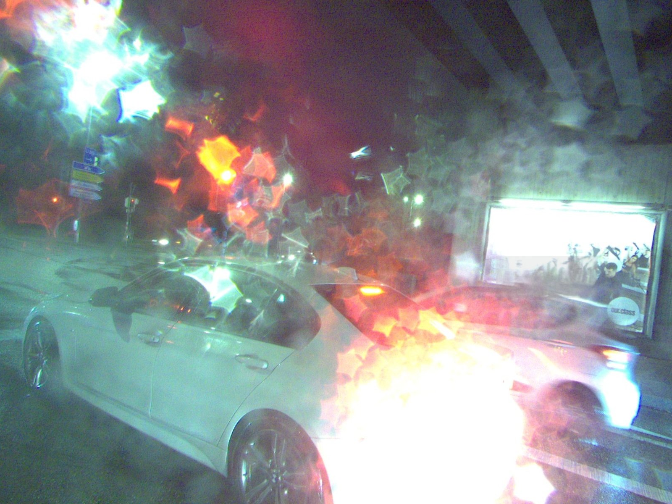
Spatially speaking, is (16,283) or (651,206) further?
(16,283)

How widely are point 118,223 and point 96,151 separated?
26582 millimetres

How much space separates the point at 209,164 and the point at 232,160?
3409 mm

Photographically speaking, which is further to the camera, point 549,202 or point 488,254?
point 488,254

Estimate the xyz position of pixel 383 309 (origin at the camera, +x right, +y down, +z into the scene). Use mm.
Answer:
(338, 395, 2917)

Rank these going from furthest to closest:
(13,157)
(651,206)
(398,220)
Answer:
(13,157)
(398,220)
(651,206)

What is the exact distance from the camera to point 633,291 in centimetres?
877

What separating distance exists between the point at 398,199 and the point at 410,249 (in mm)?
22029

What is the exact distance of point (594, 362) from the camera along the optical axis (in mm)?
4061

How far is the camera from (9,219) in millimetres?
44112

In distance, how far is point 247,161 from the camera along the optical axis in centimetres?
6388

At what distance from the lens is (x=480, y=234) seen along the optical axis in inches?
425

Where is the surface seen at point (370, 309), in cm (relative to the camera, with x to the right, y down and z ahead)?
(25, 39, 293)

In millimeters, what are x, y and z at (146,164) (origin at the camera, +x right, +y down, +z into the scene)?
(-25185, -11294, 57603)

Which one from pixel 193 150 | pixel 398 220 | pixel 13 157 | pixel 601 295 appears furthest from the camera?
pixel 193 150

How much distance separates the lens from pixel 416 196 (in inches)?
1443

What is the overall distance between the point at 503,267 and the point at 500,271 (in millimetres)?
117

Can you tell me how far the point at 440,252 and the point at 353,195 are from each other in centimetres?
1492

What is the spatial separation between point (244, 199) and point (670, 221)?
35.6ft

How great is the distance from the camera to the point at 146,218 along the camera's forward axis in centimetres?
5429

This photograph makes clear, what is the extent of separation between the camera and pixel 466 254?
10965mm

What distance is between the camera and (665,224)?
27.9 feet

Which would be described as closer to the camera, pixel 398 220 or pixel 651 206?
pixel 651 206
